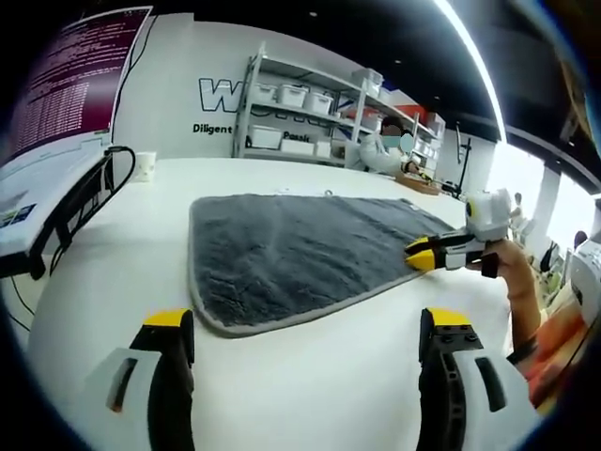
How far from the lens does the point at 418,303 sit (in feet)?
0.666

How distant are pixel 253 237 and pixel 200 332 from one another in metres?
0.158

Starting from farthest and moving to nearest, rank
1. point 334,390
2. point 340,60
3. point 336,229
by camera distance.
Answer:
point 340,60 > point 336,229 > point 334,390

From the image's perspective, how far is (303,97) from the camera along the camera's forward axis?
1953 mm

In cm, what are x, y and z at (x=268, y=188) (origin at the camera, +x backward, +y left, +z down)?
(-52.8, 9.9, -9.9)

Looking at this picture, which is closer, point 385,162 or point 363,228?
point 363,228

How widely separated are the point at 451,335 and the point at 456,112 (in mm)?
5806

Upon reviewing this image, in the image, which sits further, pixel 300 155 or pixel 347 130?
pixel 347 130

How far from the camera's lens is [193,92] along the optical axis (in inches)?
70.98

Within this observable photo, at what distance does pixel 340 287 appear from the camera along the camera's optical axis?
0.210m

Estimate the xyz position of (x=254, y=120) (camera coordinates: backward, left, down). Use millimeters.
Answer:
(-2402, 680, -1425)

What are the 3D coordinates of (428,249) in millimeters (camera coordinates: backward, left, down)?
(-288, -211, 42)

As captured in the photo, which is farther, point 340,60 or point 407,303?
point 340,60

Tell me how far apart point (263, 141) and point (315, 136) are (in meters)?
0.997

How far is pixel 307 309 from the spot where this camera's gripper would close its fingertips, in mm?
56

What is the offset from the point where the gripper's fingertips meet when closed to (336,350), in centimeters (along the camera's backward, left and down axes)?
(-1.5, -2.9, 5.4)

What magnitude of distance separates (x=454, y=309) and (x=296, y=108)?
232.8 centimetres

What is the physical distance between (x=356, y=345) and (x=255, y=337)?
0.282 feet

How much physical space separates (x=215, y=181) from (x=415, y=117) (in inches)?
158.18

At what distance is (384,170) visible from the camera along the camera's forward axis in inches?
60.43

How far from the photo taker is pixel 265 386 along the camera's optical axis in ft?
0.332

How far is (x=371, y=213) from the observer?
0.468 meters

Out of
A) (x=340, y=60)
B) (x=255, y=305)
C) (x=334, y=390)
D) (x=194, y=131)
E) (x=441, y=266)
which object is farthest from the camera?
(x=340, y=60)

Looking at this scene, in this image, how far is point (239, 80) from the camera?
2034 millimetres

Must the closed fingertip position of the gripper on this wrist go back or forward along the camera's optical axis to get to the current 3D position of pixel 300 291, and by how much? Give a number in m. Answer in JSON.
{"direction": "forward", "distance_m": 0.067}

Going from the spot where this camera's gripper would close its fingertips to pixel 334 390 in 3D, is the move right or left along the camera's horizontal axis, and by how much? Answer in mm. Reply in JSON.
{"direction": "right", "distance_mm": 24}

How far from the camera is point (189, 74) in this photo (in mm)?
1632
